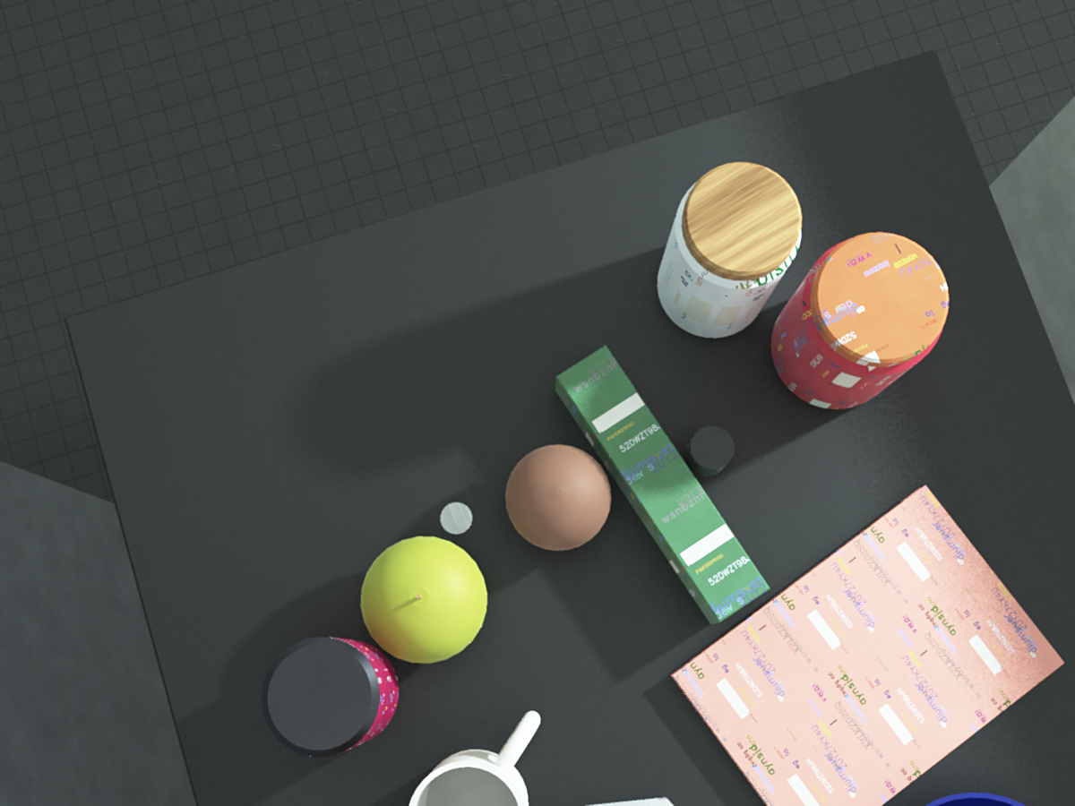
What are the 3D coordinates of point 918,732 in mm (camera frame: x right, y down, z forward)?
(239, 206, 905)

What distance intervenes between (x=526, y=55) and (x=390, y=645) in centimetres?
126.5

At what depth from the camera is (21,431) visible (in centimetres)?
188.3

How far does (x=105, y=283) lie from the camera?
6.291ft

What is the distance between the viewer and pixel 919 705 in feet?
2.98

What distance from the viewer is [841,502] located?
945 mm

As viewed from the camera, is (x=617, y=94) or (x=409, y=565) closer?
(x=409, y=565)

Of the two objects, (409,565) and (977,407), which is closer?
(409,565)

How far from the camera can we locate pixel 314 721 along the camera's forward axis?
0.80m

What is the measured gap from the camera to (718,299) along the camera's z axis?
86.0cm

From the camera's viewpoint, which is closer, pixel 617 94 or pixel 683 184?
pixel 683 184

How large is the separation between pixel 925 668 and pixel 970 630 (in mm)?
38

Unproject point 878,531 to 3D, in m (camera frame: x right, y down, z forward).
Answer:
(0.219, 0.083, 0.927)

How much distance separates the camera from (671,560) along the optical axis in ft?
3.02

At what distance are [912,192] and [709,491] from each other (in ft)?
0.82

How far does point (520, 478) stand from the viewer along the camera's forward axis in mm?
892

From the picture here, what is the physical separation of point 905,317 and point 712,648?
0.24 metres
